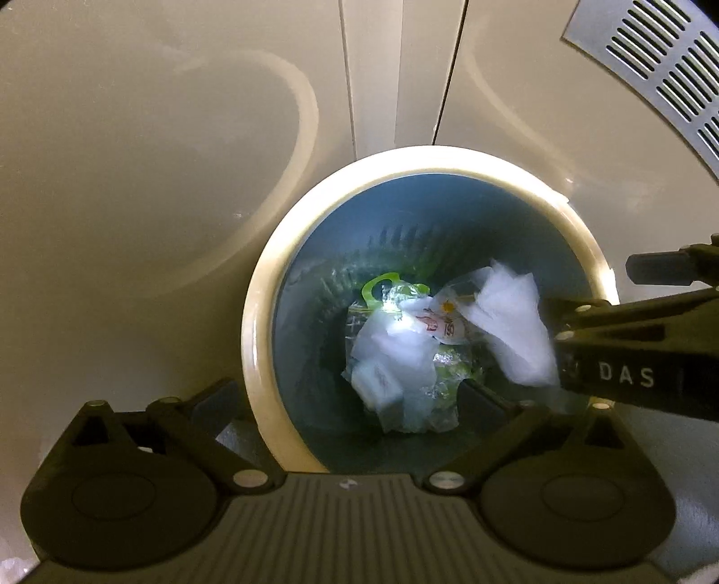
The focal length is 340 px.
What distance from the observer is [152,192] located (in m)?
0.119

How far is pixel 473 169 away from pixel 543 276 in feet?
0.407

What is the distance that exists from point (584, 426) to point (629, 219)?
24.4 cm

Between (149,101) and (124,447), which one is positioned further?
(149,101)

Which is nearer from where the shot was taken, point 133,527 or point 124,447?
point 133,527

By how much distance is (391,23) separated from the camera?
181 millimetres

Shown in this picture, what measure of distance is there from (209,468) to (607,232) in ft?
1.113

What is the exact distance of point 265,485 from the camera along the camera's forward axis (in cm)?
6.1

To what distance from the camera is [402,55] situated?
22.5cm

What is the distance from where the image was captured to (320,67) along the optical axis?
0.164m

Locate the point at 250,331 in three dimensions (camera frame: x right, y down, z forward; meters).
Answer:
(-0.065, 0.018, 0.210)

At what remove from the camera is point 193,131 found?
0.119 meters

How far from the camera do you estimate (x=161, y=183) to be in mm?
121

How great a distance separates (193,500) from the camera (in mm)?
52

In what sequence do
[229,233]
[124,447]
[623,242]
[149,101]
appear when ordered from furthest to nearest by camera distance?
[623,242]
[229,233]
[149,101]
[124,447]

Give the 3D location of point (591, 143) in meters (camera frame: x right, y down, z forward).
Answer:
(0.179, -0.120, 0.182)

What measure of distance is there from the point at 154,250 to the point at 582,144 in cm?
29.2

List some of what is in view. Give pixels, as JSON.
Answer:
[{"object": "grey vent grille", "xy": [665, 68]}, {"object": "white tissue", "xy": [517, 333]}]
